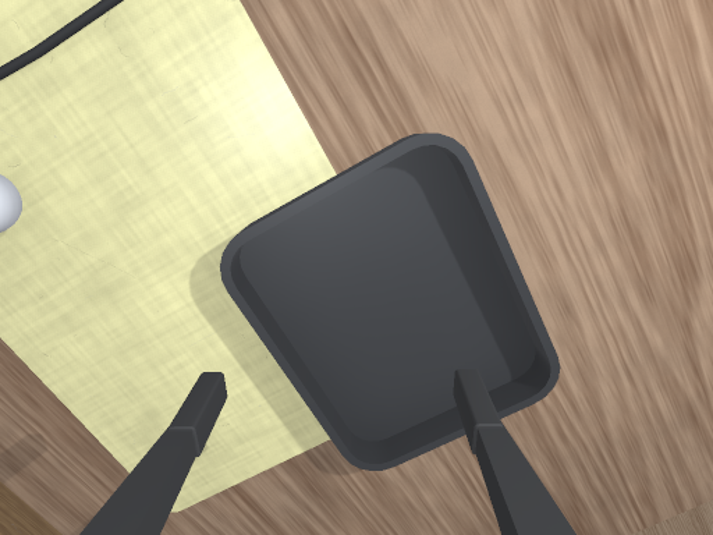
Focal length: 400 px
Query: Along the approach direction, how far must the gripper still advance to reach the tray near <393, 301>?
Result: 12.9 centimetres
Query: Relative to the gripper, how far over to the left or right is pixel <216, 266>?
Result: 8.9 centimetres to the left
Query: Left or right of the claw is the tray?
Result: Right
